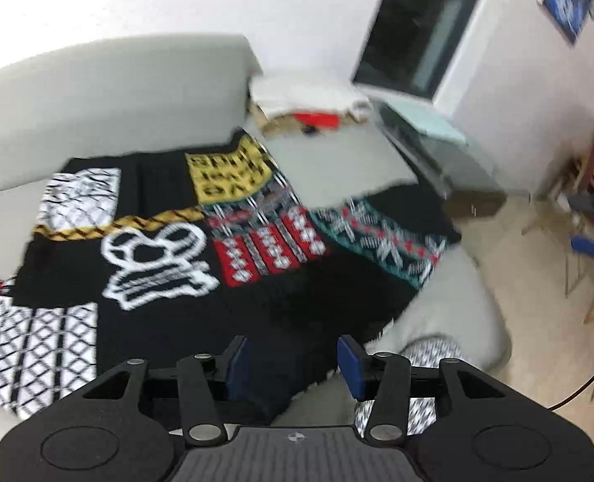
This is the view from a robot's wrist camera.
distance from camera to the spot at pixel x=542, y=339?

979 millimeters.

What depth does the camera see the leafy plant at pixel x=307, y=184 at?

Not in this picture.

Where in the image do you see the grey sofa, and how far from the camera (in mm)?

x=87, y=100, 457 millimeters

